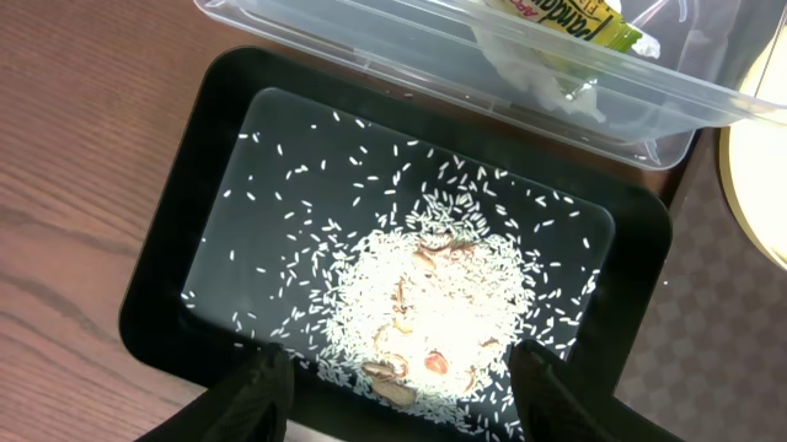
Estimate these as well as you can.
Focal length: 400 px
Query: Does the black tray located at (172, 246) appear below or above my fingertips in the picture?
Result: Above
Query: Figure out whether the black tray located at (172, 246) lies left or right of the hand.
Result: Left
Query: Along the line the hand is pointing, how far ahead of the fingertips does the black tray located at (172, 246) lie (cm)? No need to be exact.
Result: 14cm
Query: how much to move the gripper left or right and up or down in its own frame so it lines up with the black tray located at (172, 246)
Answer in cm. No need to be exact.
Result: 13cm to the left / 5cm down
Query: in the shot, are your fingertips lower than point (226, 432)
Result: No
